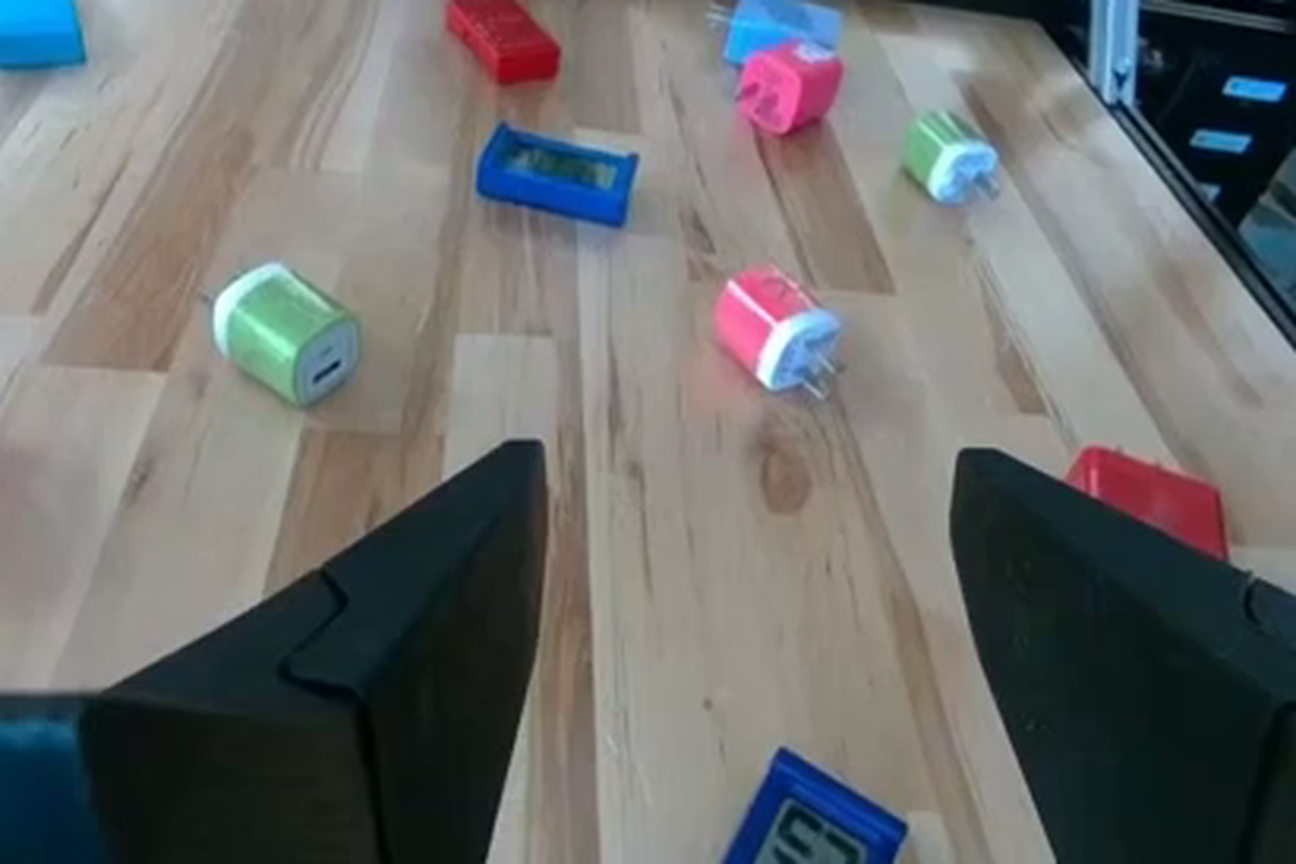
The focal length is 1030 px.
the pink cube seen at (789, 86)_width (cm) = 5.4
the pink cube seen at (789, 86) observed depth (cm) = 49.1
